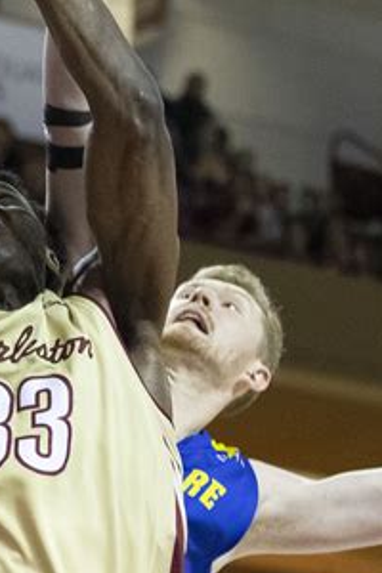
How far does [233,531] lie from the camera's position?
4.12m

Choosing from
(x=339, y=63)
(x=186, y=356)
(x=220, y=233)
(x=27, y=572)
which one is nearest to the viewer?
(x=27, y=572)

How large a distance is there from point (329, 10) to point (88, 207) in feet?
51.6

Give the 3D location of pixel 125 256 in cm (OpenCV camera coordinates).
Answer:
(-10, -4, 345)

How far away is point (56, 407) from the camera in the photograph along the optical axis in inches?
132

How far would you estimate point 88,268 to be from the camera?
3.57 metres

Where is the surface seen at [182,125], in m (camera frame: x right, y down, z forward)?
(-0.06, -1.15, 16.53)

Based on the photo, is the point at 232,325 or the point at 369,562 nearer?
the point at 232,325

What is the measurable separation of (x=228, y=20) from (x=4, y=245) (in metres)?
15.1

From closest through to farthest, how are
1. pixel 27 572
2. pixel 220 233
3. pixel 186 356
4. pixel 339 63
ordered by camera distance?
pixel 27 572
pixel 186 356
pixel 220 233
pixel 339 63

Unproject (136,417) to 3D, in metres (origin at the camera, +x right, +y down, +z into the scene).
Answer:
(-0.08, 0.19, 3.39)

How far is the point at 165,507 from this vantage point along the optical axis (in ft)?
10.9

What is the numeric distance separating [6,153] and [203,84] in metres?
2.62

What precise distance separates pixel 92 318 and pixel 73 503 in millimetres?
322

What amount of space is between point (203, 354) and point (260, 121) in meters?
13.9

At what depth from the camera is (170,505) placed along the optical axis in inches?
132

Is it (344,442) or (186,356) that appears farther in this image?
(344,442)

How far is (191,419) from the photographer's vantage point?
14.0 feet

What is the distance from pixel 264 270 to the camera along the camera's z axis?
51.4 feet

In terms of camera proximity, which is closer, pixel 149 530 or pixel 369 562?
pixel 149 530

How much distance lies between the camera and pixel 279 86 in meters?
18.5

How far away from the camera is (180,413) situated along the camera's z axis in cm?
427

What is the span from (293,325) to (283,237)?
0.74m
